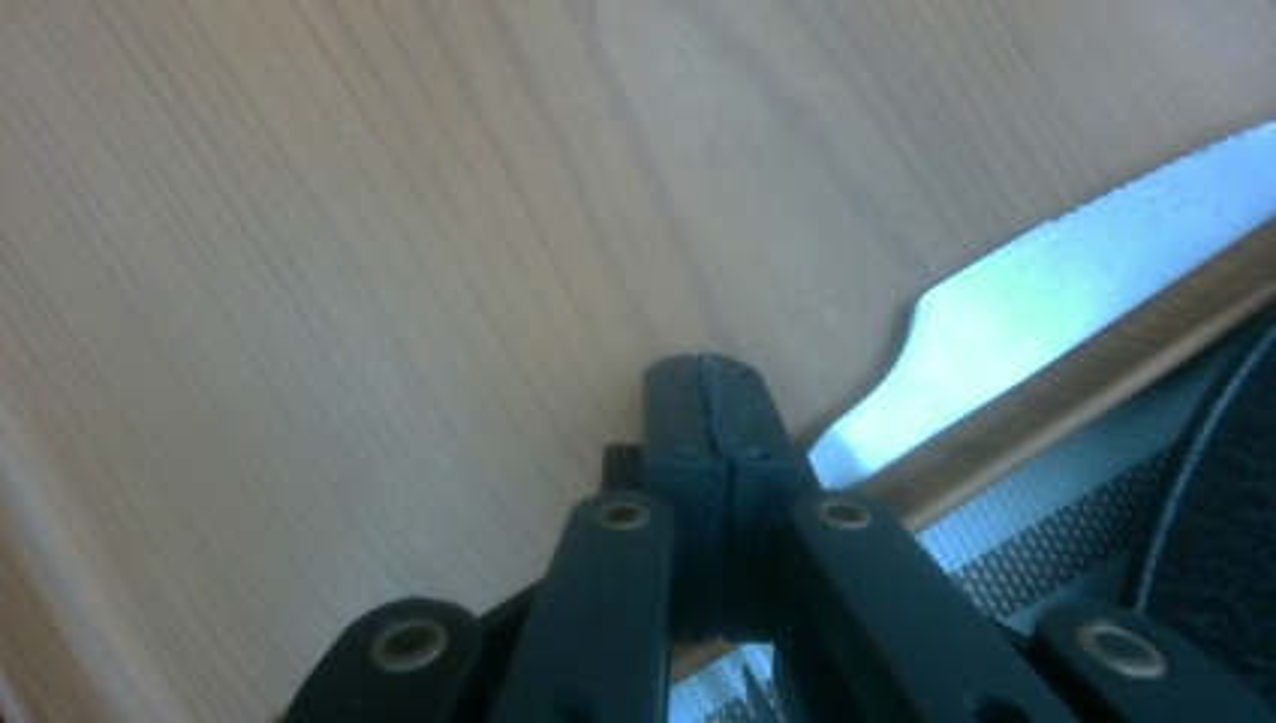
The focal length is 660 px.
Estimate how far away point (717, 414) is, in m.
0.08
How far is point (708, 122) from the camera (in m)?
0.12
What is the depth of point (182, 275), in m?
0.12
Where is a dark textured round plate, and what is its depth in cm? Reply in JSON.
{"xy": [1202, 579], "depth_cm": 8.5}
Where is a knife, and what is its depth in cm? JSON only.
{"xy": [1066, 278], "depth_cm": 10.9}
